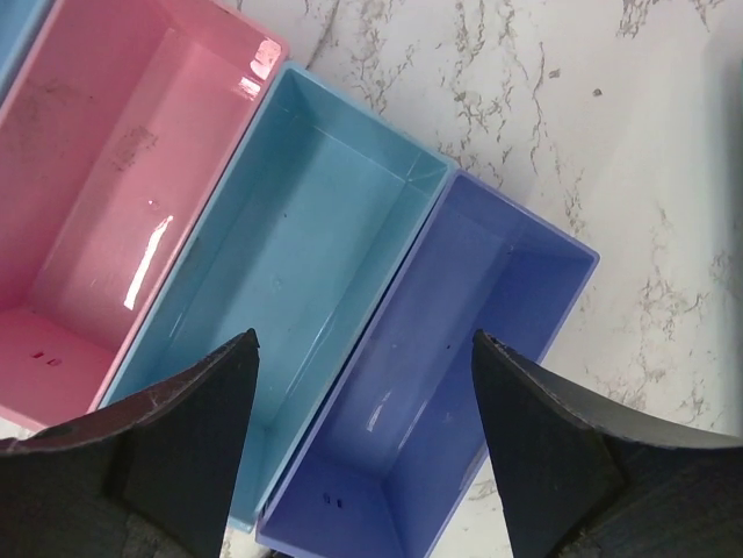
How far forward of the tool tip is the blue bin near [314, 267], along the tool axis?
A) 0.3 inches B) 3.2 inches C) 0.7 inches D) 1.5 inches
B) 3.2 inches
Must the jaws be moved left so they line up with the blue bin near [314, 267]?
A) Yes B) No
A) Yes
